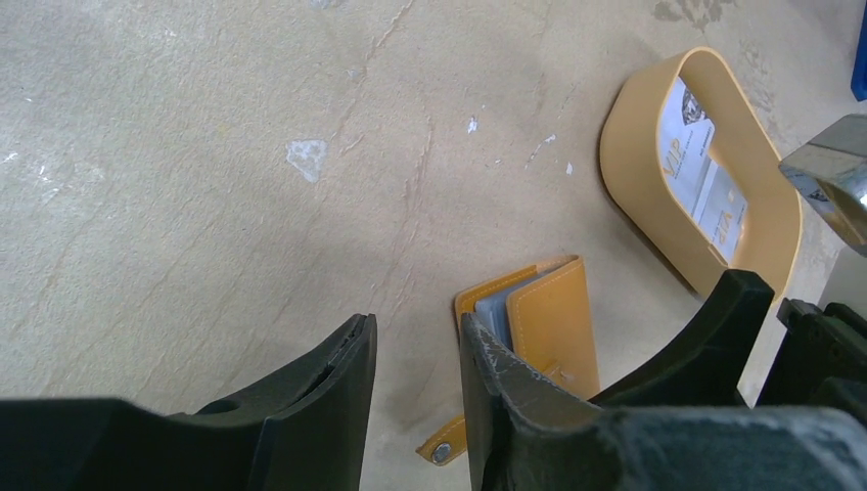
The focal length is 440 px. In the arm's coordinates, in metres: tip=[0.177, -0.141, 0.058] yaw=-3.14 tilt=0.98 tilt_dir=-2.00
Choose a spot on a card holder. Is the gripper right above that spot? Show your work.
Card holder: at (549, 304)
Spot straight below the gripper: (360, 309)
Gap right in the picture ~ 0.091 m
Gap up in the picture ~ 0.001 m
Picture right, in the arm's axes = (cos(yaw), sin(yaw)) = (cos(-3.14), sin(-3.14)) = (-1.000, -0.002)
Picture up, in the arm's axes = (-sin(yaw), cos(yaw)) = (0.002, -1.000)
Move = gap right * picture right + gap up * picture up = 0.091 * (-1.000, -0.002) + 0.001 * (0.002, -1.000) = (-0.091, -0.001) m
Goal = tip + move = (0.177, -0.141) + (-0.091, -0.001) = (0.086, -0.142) m
Distance to move = sqrt((-0.091)**2 + (-0.001)**2) = 0.091 m
Lined up (within 0.02 m)? 0.091 >= 0.02, so no
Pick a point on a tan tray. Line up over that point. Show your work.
Tan tray: at (744, 153)
Spot straight below the gripper: (360, 309)
Gap right in the picture ~ 0.279 m
Gap up in the picture ~ 0.101 m
Picture right, in the arm's axes = (cos(yaw), sin(yaw)) = (cos(-3.14), sin(-3.14)) = (-1.000, -0.002)
Picture up, in the arm's axes = (-sin(yaw), cos(yaw)) = (0.002, -1.000)
Move = gap right * picture right + gap up * picture up = 0.279 * (-1.000, -0.002) + 0.101 * (0.002, -1.000) = (-0.279, -0.102) m
Goal = tip + move = (0.177, -0.141) + (-0.279, -0.102) = (-0.102, -0.243) m
Distance to move = sqrt((-0.279)**2 + (-0.102)**2) = 0.297 m
Lined up before moving (within 0.02 m)? 0.297 >= 0.02, so no
